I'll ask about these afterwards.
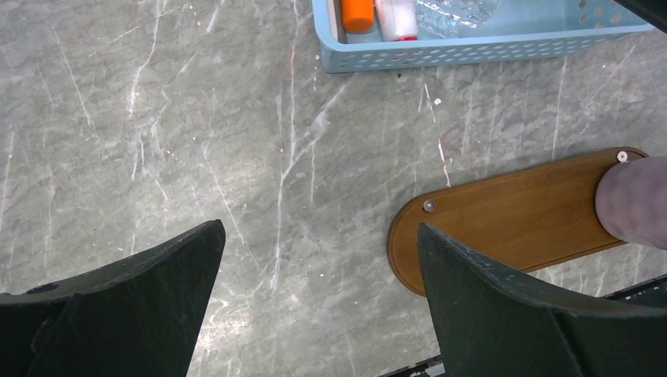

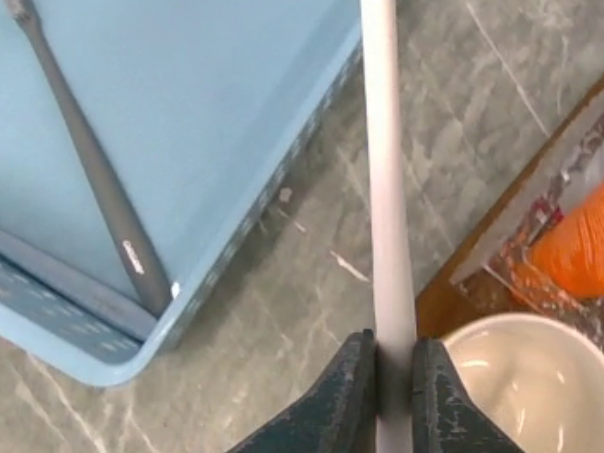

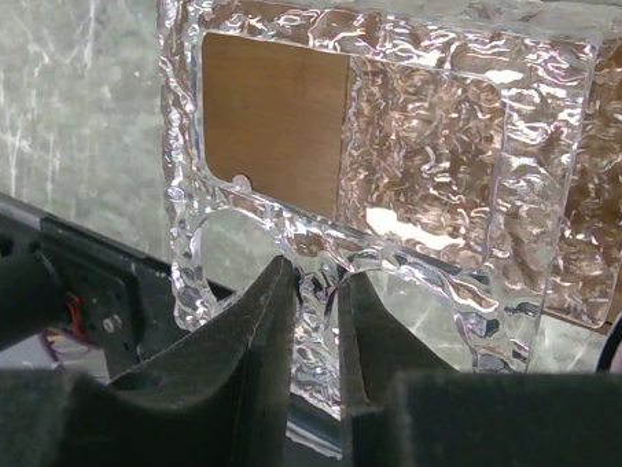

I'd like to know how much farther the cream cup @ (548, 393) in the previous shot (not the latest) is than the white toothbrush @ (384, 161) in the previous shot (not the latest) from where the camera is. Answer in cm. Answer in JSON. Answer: {"estimate_cm": 13.9}
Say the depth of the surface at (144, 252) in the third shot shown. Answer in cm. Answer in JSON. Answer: {"estimate_cm": 39.6}
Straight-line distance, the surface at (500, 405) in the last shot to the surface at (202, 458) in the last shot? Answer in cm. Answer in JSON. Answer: {"estimate_cm": 3.2}
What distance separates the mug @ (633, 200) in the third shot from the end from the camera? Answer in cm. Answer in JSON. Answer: {"estimate_cm": 30.1}
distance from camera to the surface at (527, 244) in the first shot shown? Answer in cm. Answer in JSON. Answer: {"estimate_cm": 33.5}
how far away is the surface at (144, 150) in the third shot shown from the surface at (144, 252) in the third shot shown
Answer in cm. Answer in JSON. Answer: {"estimate_cm": 7.3}
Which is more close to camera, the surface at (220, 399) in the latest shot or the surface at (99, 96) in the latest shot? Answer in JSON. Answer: {"estimate": "surface at (220, 399) in the latest shot"}
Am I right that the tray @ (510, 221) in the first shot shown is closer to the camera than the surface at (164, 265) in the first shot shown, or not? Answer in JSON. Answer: {"estimate": false}
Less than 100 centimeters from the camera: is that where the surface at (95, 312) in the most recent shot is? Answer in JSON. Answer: {"estimate": true}
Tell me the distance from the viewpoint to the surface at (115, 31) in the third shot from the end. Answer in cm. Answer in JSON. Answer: {"estimate_cm": 29.6}
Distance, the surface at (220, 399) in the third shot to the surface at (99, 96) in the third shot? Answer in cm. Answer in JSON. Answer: {"estimate_cm": 34.1}
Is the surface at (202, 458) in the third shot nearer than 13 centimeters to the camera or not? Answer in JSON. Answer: {"estimate": true}
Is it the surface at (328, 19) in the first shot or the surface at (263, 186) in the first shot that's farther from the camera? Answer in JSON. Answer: {"estimate": "surface at (263, 186) in the first shot"}
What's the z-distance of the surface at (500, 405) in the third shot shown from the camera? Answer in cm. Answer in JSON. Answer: {"estimate_cm": 3.3}
